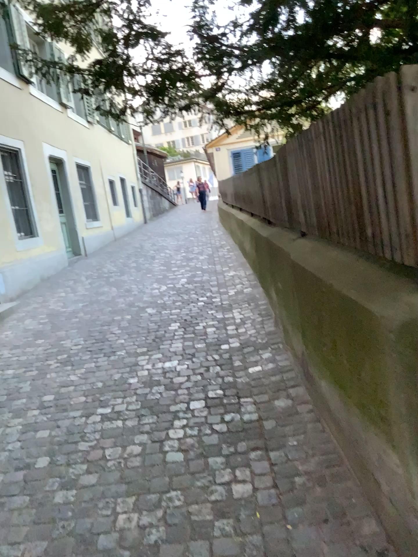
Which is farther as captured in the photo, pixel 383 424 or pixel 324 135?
pixel 324 135

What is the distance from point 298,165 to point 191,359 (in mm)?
1712

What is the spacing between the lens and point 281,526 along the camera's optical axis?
6.04 ft

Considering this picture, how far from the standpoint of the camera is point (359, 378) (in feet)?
5.82

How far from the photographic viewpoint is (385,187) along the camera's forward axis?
5.05 feet

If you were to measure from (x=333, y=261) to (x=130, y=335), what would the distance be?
8.75ft

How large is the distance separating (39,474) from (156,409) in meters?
0.79

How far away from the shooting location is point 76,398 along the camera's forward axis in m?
3.19

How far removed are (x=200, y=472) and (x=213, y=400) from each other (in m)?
0.72

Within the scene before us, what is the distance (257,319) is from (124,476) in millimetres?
2346

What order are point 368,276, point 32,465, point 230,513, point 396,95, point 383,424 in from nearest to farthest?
point 396,95, point 383,424, point 368,276, point 230,513, point 32,465

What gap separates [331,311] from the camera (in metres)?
2.05

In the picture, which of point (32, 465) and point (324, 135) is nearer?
point (324, 135)

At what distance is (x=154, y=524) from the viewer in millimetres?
1939

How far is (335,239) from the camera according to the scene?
7.93 feet

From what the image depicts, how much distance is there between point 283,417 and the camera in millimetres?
2637

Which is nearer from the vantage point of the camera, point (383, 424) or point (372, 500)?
point (383, 424)

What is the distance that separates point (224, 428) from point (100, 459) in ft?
2.26

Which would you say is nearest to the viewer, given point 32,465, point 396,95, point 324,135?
point 396,95

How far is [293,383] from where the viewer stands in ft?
9.88

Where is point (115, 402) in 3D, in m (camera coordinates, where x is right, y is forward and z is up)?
(-0.61, 3.07, -0.86)

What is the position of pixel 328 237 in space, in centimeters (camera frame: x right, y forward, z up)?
(66, 254, 19)

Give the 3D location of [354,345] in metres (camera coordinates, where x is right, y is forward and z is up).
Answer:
(0.56, 1.76, -0.28)
